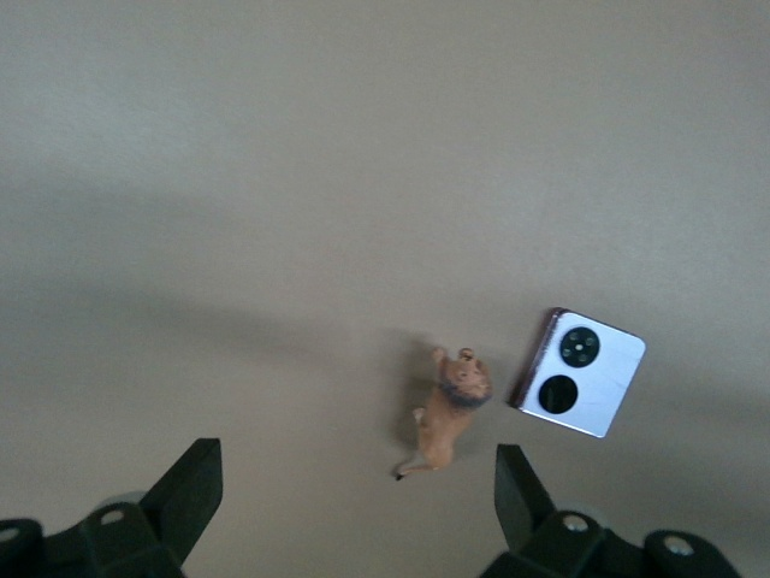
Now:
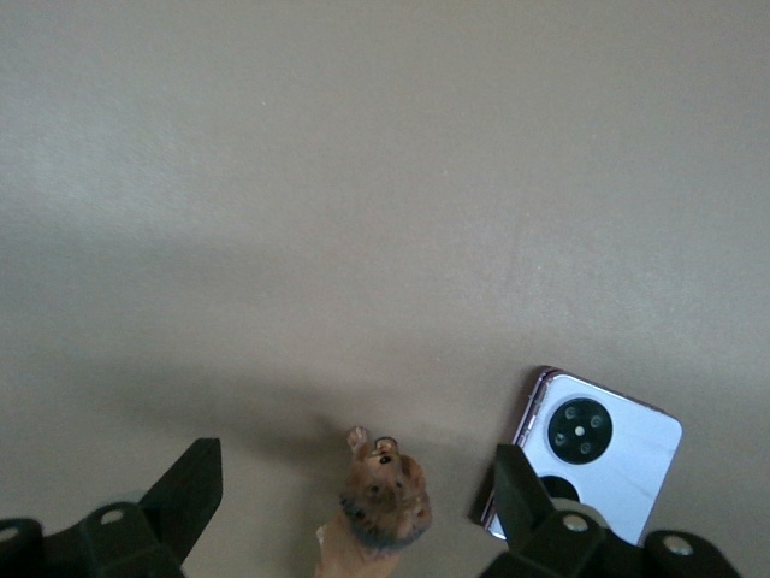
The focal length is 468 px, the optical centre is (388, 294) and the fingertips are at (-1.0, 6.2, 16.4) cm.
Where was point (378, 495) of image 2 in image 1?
[465, 378]
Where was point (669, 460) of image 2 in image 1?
[636, 365]
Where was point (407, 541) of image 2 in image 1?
[481, 402]
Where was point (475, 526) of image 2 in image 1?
[512, 408]
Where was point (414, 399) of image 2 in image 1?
[470, 330]
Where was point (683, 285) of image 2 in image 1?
[652, 253]
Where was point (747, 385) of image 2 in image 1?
[692, 318]
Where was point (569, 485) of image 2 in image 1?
[571, 381]
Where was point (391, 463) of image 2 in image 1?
[472, 360]
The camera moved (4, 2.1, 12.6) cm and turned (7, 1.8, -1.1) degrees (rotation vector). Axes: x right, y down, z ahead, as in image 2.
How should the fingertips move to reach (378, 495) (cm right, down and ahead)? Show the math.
Match in image 1: (465, 378)
Lens distortion: small
Corrected for the turn = (465, 378) rotated by (-7, -1.8, 1.1) degrees = (450, 439)
Parallax in x = 450 - 378 = 72 px
Pixels from centre = 450 - 388 = 62 px
Depth = (focal length · move right - pixels from centre · move ahead) / parallax = (468 · 4 - 62 · 12.6) / 72 = (1872 - 781.2) / 72 = 1090.8 / 72 = 15.1 cm
Right of the camera = (x - centre x) · depth / focal length = (378 - 388) · 15.1 / 468 = -0.3 cm
Down from the camera = (y - centre y) · depth / focal length = (495 - 294) · 15.1 / 468 = 6.5 cm
From the fingertips = (right, down, depth) - fingertips = (-0.3, 6.5, 15.1) - (-1.0, 6.2, 16.4) = (0.7, 0.3, -1.3) cm
If I closed now, would that point be between the fingertips? yes
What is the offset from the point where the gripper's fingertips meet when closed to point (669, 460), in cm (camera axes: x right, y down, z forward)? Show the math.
Match in image 1: (636, 365)
Lens distortion: small
Corrected for the turn = (636, 365) rotated by (-7, -1.8, 1.1) degrees = (622, 428)
Parallax in x = 622 - 669 = -47 px
Pixels from centre = 622 - 388 = 234 px
Depth = (focal length · move right - pixels from centre · move ahead) / parallax = (468 · 4 - 234 · 12.6) / (-47) = (1872 - 2948.4) / (-47) = -1076.4 / (-47) = 22.9 cm
Right of the camera ≈ 13.9 cm
Down from the camera ≈ 8.3 cm
From the fingertips = (right, down, depth) - fingertips = (13.9, 8.3, 22.9) - (-1.0, 6.2, 16.4) = (14.9, 2.1, 6.5) cm
If I closed now, would that point be between the fingertips? no
